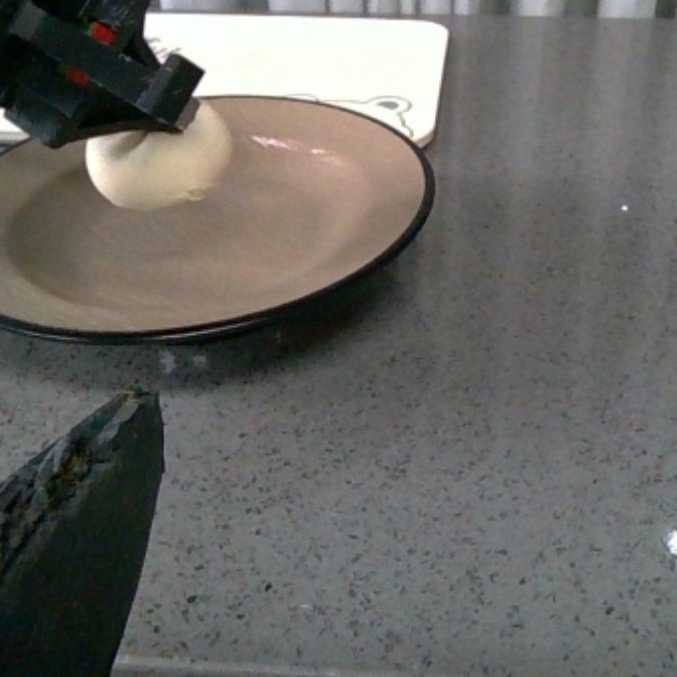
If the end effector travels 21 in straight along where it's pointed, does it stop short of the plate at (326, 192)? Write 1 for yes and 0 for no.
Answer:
0
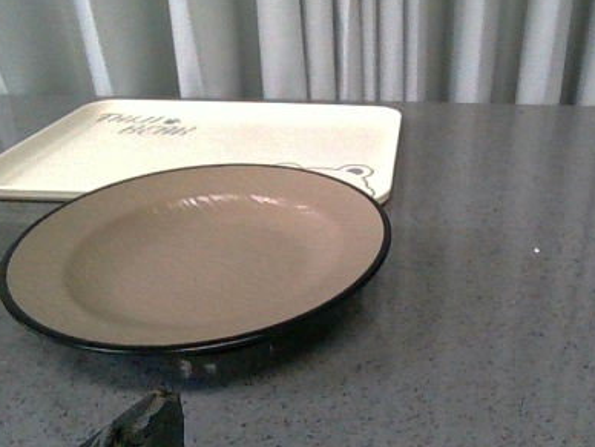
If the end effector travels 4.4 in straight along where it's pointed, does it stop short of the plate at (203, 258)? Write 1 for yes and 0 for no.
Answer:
1
